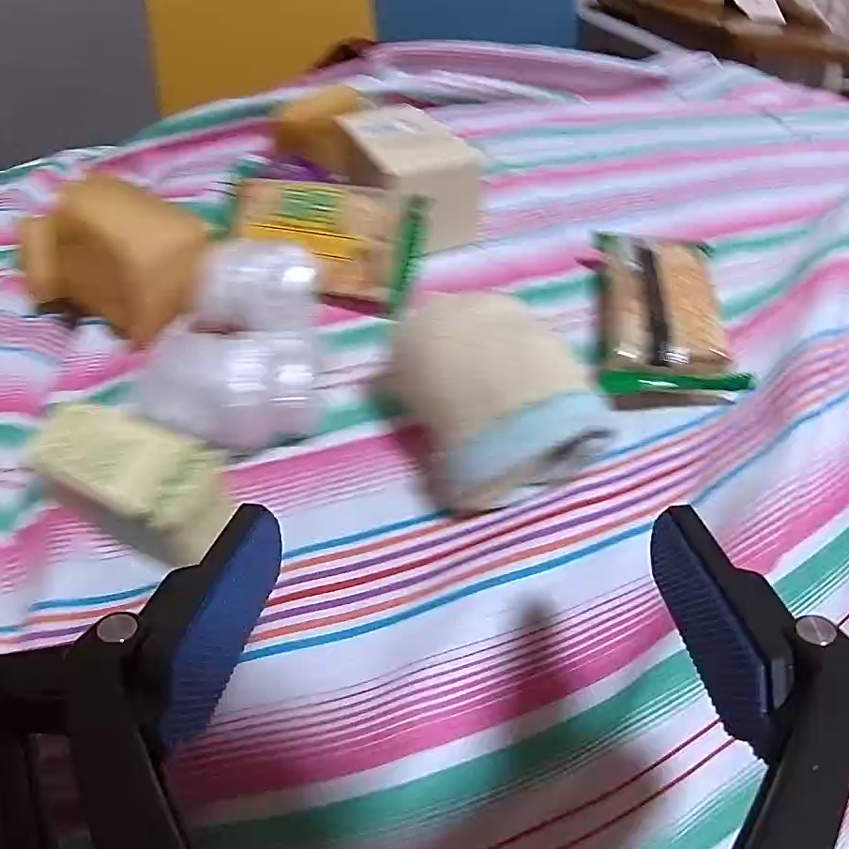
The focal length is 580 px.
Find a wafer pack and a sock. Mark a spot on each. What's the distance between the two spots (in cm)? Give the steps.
Wafer pack: at (665, 307), depth ≈ 22.2 cm
Sock: at (496, 391), depth ≈ 16.4 cm
Difference across the image ≈ 7.8 cm
Depth difference = 22.2 - 16.4 = 5.8 cm
Total distance = √(difference across the image² + depth difference²) = √(7.8² + 5.8²) = 9.7 cm
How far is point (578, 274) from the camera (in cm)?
27.9
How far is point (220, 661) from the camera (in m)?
0.078
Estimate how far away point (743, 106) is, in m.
0.509
